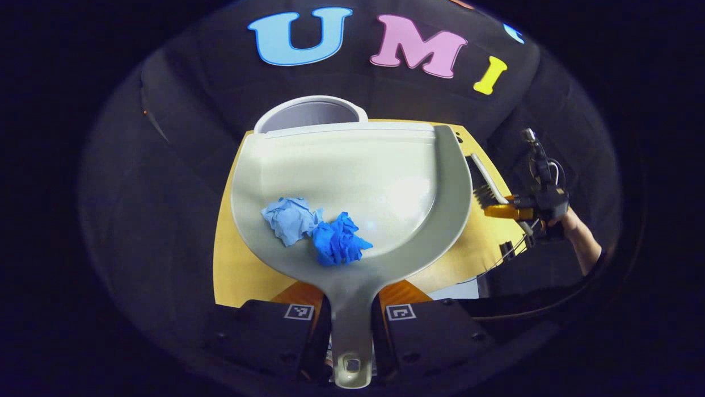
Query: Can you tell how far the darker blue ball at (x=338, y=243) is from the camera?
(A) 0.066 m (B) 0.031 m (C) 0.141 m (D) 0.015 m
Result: C
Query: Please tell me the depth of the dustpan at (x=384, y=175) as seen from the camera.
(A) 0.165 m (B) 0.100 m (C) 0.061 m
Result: A
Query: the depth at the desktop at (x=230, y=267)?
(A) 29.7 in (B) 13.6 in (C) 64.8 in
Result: B
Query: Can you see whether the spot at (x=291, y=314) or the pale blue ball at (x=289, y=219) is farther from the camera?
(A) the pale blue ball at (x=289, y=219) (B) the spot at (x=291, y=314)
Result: A
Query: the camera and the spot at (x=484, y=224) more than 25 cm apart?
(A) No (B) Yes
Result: B
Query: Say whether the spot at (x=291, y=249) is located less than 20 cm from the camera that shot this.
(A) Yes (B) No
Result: A
